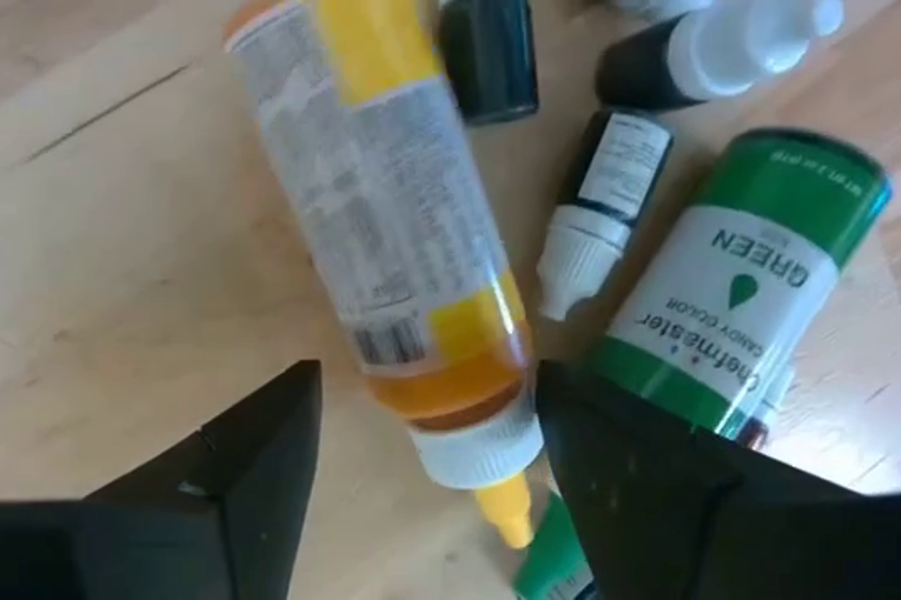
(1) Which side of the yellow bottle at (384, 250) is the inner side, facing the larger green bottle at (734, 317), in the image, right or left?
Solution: right
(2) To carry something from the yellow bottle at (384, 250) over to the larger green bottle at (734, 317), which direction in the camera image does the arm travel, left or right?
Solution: right
